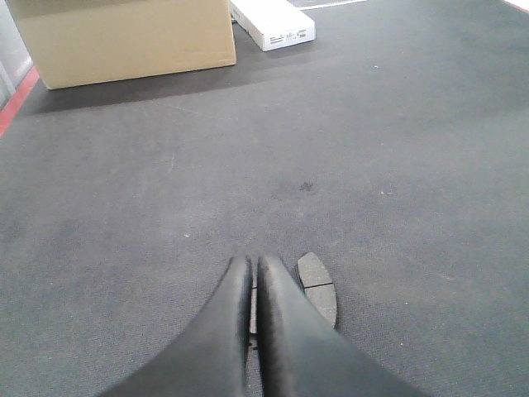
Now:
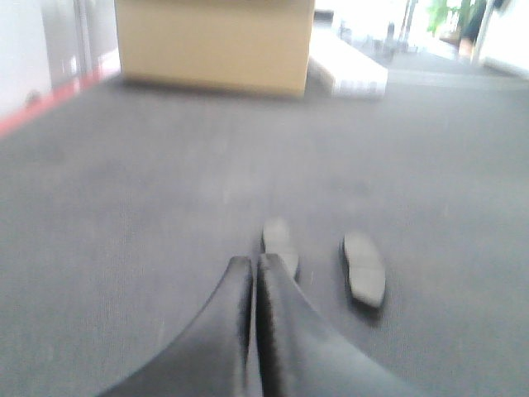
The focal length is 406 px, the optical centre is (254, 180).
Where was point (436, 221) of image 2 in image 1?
[375, 207]
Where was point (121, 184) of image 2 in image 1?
[86, 246]
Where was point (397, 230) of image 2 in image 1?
[342, 229]
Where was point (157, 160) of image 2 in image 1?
[112, 203]
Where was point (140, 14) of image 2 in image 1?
[44, 25]
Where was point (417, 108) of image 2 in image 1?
[348, 53]
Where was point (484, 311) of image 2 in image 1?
[420, 302]
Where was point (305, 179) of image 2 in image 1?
[254, 187]
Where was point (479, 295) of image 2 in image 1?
[415, 286]
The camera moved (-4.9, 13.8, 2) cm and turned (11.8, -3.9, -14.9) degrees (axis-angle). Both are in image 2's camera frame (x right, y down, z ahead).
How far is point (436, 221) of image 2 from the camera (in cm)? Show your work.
In image 1: (375, 207)
Lens distortion: small
Without the rotation = (375, 207) rotated by (-11.8, 3.9, 14.9) degrees = (389, 331)
Parallax in y = 331 − 221 = 110 px
Pixels from centre = 331 − 180 = 151 px
Depth = (focal length × move down − pixels from centre × move ahead) ÷ parallax = (406 × 13.8 − 151 × 2) ÷ 110 = (5602.8 − 302) ÷ 110 = 5300.8 ÷ 110 = 48.2 cm
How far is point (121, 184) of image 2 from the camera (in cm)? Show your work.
In image 1: (86, 246)
Lens distortion: small
Without the rotation = (86, 246) rotated by (-11.8, 3.9, 14.9) degrees = (88, 288)
Parallax in y = 288 − 184 = 104 px
Pixels from centre = 288 − 180 = 108 px
Depth = (focal length × move down − pixels from centre × move ahead) ÷ parallax = (406 × 13.8 − 108 × 2) ÷ 104 = (5602.8 − 216) ÷ 104 = 5386.8 ÷ 104 = 51.8 cm
